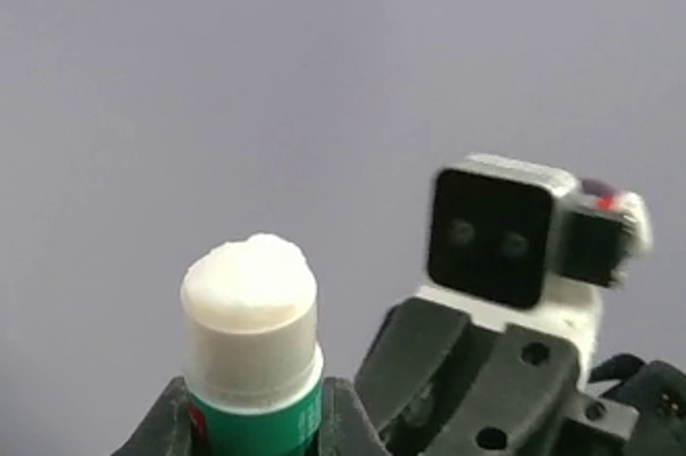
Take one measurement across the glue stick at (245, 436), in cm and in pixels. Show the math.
True size: about 1.7 cm
Edge pixels: (196, 439), (316, 433)
Apparent size = sqrt((316 - 196)^2 + (439 - 433)^2) = 120 px
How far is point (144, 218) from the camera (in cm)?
75.0
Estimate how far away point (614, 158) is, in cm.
66.5
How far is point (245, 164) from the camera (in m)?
0.721
